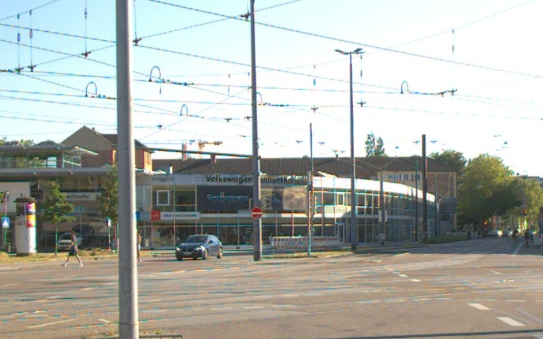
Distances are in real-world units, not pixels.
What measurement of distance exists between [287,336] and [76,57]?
10903mm

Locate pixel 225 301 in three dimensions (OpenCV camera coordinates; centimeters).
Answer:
(-106, 290, 2371)

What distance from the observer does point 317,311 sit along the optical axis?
19.8m

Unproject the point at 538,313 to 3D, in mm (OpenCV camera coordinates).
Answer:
(5164, 2646, 19581)

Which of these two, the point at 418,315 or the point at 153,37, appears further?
the point at 153,37

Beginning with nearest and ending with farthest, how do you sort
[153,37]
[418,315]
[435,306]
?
[418,315], [435,306], [153,37]

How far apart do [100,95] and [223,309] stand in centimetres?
1093

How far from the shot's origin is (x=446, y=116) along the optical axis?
42.2 m

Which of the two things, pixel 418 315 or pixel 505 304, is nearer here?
pixel 418 315

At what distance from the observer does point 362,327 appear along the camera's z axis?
1710cm

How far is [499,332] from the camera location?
54.0 ft

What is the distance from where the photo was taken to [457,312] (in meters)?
19.8

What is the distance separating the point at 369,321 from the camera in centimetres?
1822

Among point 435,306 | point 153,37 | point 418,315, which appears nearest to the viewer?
point 418,315

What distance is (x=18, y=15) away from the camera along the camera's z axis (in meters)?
26.4

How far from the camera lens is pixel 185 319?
60.6 feet

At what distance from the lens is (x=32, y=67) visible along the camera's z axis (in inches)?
1020

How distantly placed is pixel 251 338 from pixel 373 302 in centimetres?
717

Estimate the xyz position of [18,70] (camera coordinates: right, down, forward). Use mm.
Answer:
(-6290, -2344, 26207)

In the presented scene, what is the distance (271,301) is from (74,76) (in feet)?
25.2

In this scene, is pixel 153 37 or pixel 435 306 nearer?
pixel 435 306

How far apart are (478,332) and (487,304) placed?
5504 millimetres

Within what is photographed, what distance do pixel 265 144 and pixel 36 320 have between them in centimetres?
3638
